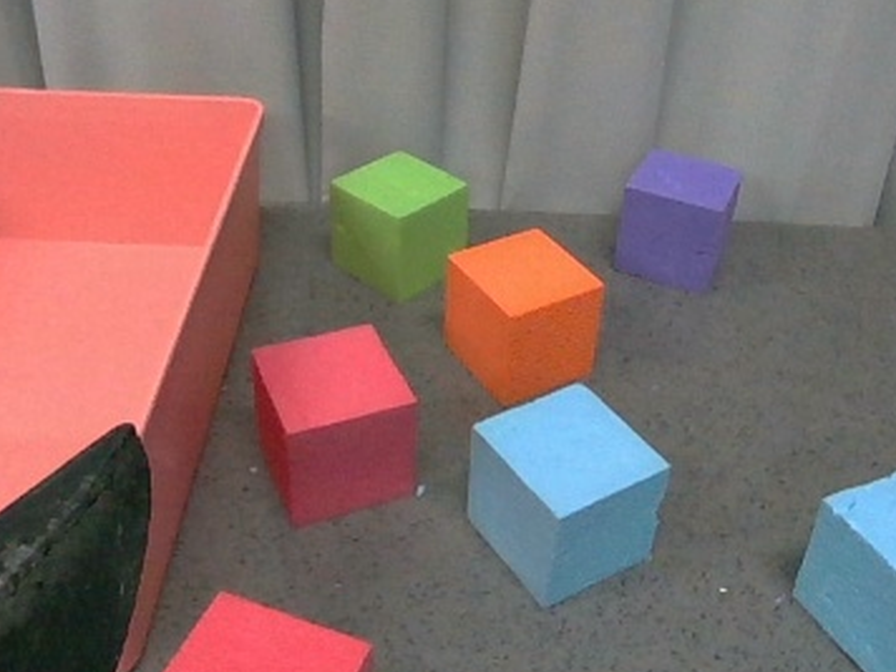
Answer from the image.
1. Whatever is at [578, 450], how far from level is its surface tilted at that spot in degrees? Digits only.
1
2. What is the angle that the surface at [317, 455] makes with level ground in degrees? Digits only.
88
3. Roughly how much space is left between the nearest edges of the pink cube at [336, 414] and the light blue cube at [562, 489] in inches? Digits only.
1
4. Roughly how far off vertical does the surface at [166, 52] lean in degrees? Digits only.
1
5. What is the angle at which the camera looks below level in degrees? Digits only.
36
